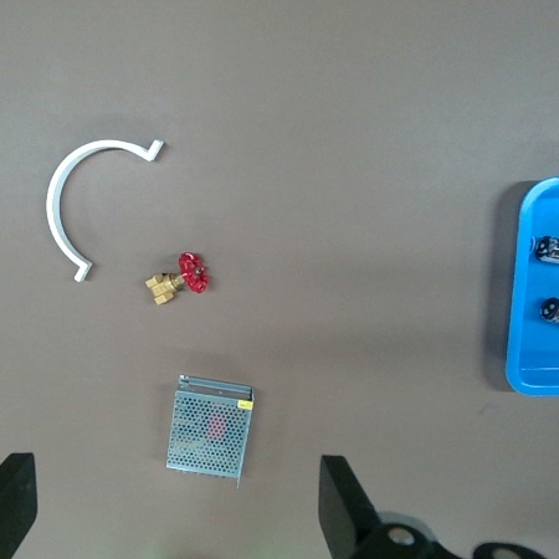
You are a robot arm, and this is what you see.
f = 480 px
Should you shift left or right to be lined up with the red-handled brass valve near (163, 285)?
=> left
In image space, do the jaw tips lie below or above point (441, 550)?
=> above
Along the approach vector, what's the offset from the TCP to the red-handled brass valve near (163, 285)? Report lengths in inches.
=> 17 inches
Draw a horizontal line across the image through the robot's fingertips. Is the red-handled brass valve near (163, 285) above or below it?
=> above
